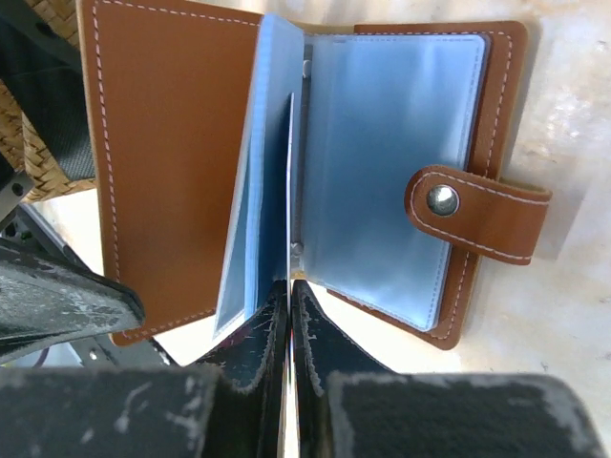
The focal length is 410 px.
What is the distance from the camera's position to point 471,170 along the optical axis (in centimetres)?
12.5

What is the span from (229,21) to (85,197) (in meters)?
0.264

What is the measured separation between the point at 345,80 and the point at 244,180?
0.057 metres

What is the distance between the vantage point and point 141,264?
0.133 metres

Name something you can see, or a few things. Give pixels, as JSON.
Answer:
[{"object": "thin credit card", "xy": [289, 172]}]

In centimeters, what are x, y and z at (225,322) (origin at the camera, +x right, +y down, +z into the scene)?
(-2.3, 2.7, 12.1)

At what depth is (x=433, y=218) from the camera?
0.128m

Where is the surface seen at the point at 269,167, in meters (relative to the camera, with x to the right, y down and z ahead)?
(-0.010, -0.018, 0.118)

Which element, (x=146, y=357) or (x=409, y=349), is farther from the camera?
(x=146, y=357)

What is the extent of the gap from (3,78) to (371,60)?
15.0 centimetres

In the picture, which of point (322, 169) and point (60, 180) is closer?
point (322, 169)

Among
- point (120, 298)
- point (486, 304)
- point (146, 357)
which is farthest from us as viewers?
point (146, 357)

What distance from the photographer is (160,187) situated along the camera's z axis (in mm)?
131

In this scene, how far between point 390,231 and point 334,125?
1.71 inches

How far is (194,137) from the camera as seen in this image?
0.442 feet

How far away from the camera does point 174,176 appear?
134 millimetres

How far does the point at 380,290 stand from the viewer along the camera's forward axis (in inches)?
6.20

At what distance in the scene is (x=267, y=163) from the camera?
11.6cm
